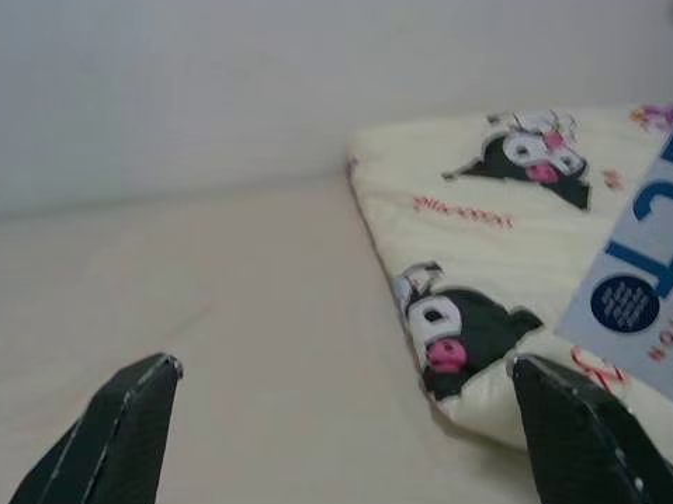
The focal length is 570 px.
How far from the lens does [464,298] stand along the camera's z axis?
636 millimetres

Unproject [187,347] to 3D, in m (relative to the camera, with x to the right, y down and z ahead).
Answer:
(-0.179, 0.114, 0.674)

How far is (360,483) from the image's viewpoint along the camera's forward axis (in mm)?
513

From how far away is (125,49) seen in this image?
0.852 meters

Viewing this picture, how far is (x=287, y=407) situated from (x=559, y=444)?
0.520 m

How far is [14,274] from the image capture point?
2.658 feet

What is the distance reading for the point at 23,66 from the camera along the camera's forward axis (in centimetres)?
83.5

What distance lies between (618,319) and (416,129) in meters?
0.680

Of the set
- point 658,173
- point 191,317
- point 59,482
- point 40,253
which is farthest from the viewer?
point 40,253

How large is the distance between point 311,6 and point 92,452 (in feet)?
2.930

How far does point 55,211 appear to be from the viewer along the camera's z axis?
0.955 m

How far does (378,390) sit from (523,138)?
1.735ft

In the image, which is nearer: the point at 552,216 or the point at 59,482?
the point at 59,482

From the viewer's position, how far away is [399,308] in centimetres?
71.3

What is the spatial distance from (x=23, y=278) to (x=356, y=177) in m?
0.527

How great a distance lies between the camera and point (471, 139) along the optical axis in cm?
94.4

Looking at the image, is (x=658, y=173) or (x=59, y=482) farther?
(x=658, y=173)

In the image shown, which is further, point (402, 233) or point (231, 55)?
point (231, 55)

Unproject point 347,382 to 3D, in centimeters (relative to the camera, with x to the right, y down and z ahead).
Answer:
(1.1, 14.1, 61.4)

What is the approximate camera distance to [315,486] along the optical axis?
1.684 ft

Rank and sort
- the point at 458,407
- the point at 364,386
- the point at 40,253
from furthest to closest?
the point at 40,253, the point at 364,386, the point at 458,407

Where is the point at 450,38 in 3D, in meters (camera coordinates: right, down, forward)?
(0.179, -0.339, 0.933)

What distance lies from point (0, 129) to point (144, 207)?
246mm
